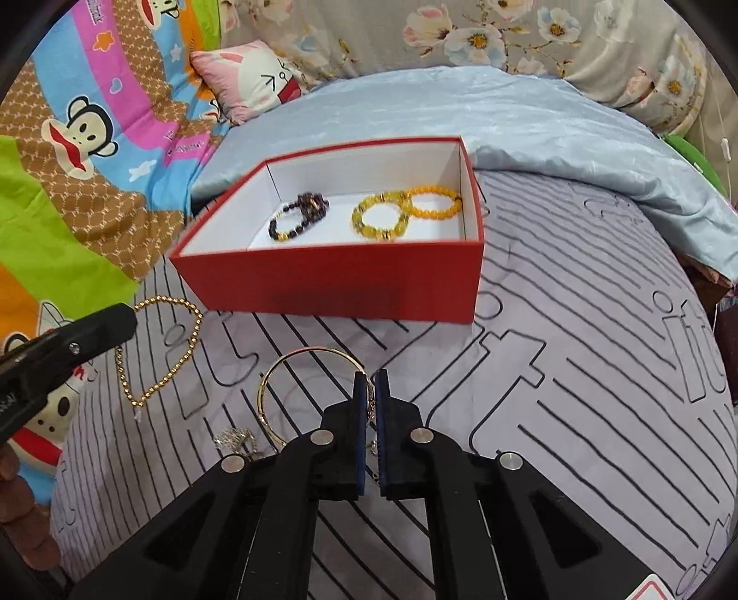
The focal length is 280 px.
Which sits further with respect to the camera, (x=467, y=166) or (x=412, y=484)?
(x=467, y=166)

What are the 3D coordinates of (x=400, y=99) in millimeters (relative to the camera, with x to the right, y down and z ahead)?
(68, -474, 515)

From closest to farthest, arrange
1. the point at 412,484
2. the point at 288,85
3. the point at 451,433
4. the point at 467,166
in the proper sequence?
the point at 412,484, the point at 451,433, the point at 467,166, the point at 288,85

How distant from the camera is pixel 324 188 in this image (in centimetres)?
31.5

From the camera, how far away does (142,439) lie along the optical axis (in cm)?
16.0

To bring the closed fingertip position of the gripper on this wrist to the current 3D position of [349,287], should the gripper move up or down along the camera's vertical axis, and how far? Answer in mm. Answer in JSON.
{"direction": "up", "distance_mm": 50}

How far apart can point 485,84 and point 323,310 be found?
34.07 inches

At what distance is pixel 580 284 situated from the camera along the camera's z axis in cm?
18.0

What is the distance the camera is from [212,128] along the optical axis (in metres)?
0.52

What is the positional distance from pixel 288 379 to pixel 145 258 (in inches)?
16.26

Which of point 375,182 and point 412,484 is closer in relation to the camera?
point 412,484

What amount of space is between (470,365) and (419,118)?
41.6 cm

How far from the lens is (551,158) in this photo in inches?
10.56

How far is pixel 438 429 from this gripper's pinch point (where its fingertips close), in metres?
0.05

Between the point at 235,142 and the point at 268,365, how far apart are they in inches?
22.84

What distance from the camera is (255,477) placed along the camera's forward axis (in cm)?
6.6

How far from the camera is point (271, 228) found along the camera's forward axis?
29.0 cm

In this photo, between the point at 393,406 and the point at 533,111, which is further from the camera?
the point at 533,111

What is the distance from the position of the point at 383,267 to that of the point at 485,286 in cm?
8.8

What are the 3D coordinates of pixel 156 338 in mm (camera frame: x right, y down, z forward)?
(-213, 28, 226)

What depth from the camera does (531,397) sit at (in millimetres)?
141

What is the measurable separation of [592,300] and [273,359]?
240 mm

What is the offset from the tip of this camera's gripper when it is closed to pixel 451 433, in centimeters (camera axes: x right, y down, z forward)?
(4.3, 3.0, 1.1)

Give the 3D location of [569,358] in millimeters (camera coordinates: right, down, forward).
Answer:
(127, 31, 148)

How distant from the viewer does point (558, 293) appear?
0.18 m

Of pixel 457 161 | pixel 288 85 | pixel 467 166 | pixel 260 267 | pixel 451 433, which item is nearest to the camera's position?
pixel 451 433

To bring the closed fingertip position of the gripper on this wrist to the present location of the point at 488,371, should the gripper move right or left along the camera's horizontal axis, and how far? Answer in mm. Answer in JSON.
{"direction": "right", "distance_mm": 69}
